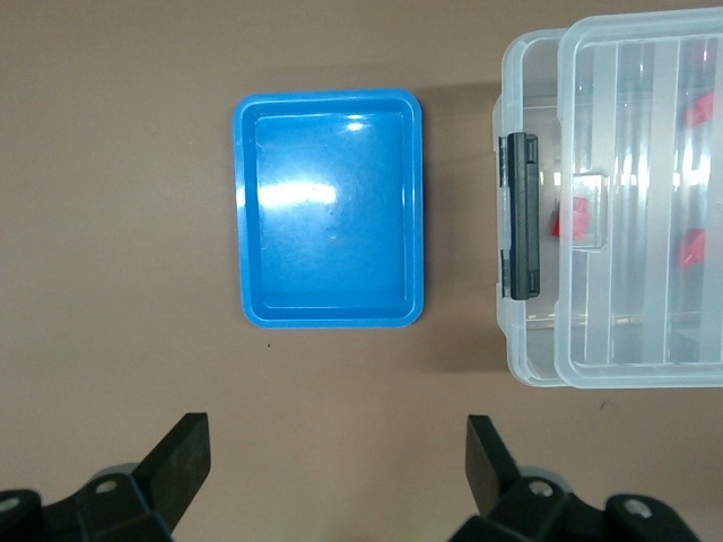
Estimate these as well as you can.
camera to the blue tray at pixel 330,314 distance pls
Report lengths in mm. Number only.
658
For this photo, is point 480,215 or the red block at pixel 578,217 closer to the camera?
red block at pixel 578,217
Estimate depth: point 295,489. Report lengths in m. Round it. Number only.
0.71
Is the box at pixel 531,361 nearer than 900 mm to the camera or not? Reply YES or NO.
YES
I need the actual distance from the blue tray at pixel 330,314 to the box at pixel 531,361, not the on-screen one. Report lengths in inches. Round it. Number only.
11
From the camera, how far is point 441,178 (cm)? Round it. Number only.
64
